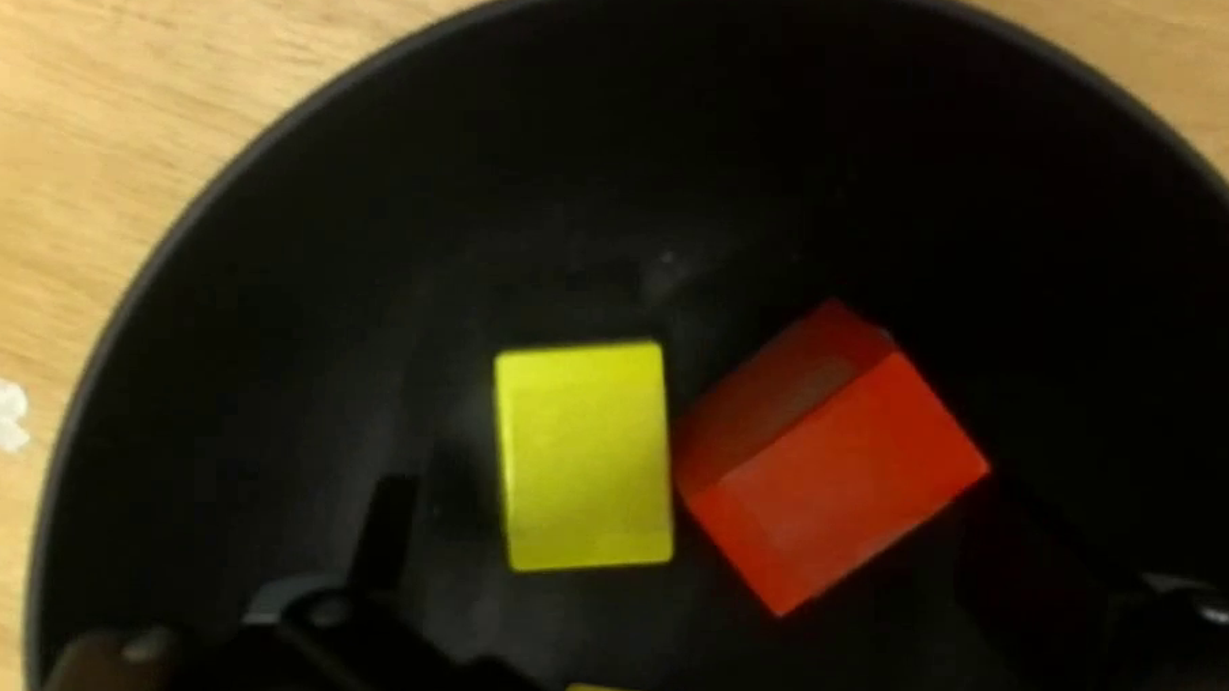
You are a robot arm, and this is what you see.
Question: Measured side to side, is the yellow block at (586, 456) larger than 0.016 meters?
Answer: Yes.

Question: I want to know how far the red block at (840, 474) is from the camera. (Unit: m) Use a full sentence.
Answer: Seen from the camera, the red block at (840, 474) lies at a depth of 0.151 meters.

